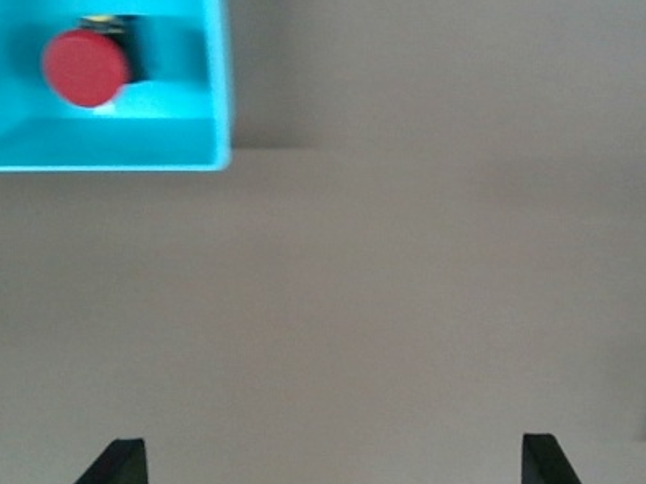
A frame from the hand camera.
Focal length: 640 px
Up/down to aim the fingers at the red button (camera frame): Up.
the red button left or right of hand: Left.
